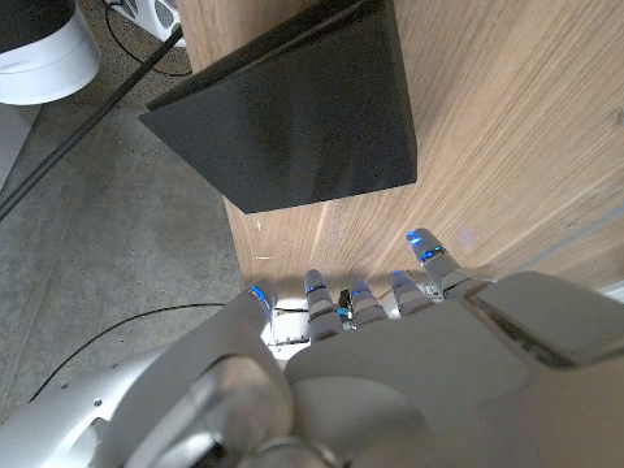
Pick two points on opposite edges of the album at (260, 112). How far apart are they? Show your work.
Real span ≈ 17.3 cm
Edge pixels: (154, 133), (405, 85)
Span in the image = √((405 − 154)² + (133 − 85)²) = 256 px
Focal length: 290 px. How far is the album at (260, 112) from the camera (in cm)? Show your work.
Depth = focal length × real span / span in the image = 290 × 17.3 / 256 = 19.6 cm
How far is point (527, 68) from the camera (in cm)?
19.4
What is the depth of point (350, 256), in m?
0.436
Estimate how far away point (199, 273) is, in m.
0.938
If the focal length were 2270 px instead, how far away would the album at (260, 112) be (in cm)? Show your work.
Depth = focal length × real span / span in the image = 2270 × 17.3 / 256 = 153.4 cm
